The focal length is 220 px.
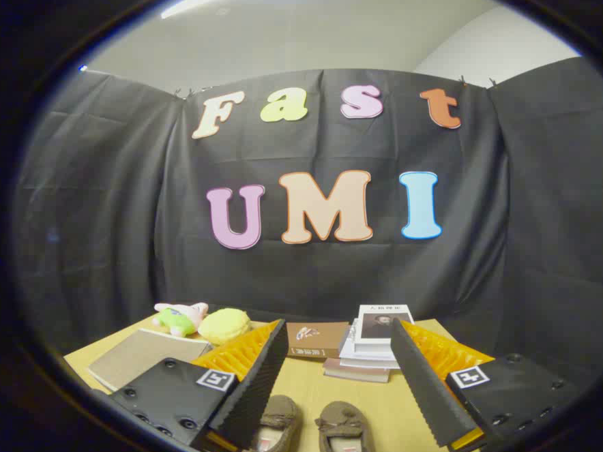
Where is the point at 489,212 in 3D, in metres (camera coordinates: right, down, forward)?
(0.772, -0.079, 0.691)

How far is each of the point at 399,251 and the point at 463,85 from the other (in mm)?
1087

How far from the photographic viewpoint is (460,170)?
75.1cm

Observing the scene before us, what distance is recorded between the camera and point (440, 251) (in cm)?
76.6

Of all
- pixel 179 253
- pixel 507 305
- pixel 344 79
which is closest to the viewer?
pixel 507 305

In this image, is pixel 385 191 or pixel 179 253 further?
pixel 179 253

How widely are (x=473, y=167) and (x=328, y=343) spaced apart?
3.122 ft

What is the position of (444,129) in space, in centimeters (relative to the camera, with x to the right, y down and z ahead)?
(61.0, -51.9, 76.6)

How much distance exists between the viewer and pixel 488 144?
0.66m

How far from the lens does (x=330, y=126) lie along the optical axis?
90.3cm

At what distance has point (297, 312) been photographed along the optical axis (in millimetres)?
947

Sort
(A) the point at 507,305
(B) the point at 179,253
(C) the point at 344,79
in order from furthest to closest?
(B) the point at 179,253
(C) the point at 344,79
(A) the point at 507,305

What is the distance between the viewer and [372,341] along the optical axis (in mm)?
459

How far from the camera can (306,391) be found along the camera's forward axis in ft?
1.28

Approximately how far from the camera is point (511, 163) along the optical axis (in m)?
0.61

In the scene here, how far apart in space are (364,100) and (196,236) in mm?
1105

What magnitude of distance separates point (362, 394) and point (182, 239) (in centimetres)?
111.6

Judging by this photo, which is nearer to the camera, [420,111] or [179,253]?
[420,111]

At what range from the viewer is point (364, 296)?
870mm

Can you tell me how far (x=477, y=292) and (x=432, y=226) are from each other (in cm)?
40.3

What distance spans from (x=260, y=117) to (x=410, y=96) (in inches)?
28.92

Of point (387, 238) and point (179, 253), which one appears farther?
point (179, 253)

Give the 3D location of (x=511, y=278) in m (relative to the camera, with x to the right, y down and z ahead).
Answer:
(0.882, 0.253, 0.613)
